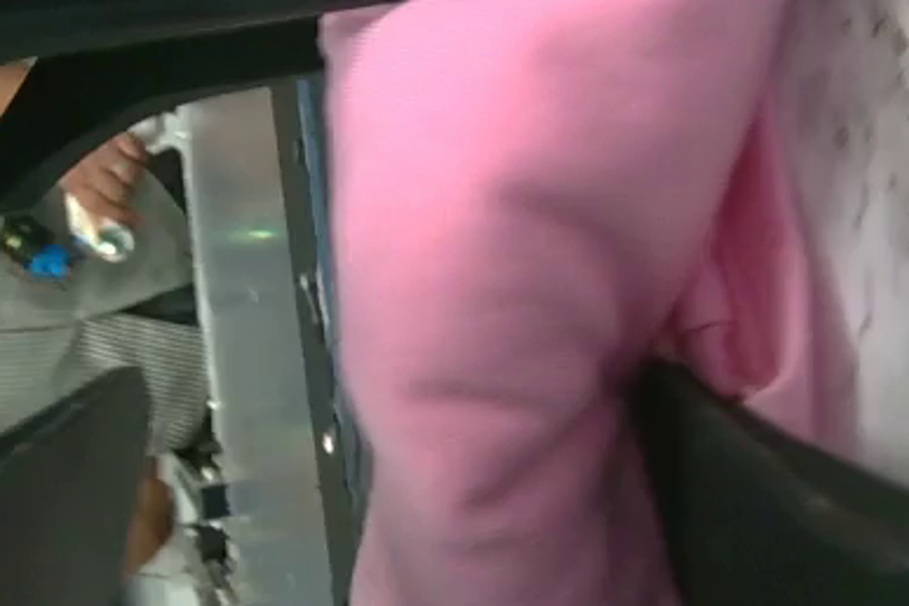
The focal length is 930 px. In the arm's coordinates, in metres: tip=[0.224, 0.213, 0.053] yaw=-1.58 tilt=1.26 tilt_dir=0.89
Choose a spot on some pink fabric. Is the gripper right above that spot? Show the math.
Pink fabric: at (564, 203)
Spot straight below the gripper: (641, 350)
Offset right in the picture ~ 0.036 m, after correcting for the viewing angle (in raw pixels, the point is left of the landing spot)
Offset up in the picture ~ 0.034 m
Picture right, in the arm's axes = (cos(yaw), sin(yaw)) = (cos(-1.58), sin(-1.58)) = (-0.009, -1.000)
Picture up, in the arm's axes = (-sin(yaw), cos(yaw)) = (1.000, -0.009)
Move = offset right * picture right + offset up * picture up = 0.036 * (-0.009, -1.000) + 0.034 * (1.000, -0.009) = (0.034, -0.036) m
Goal = tip + move = (0.224, 0.213) + (0.034, -0.036) = (0.258, 0.177) m
Distance to move = sqrt(0.034**2 + (-0.036)**2) = 0.050 m
Lined up (within 0.02 m)? 0.050 >= 0.02, so no
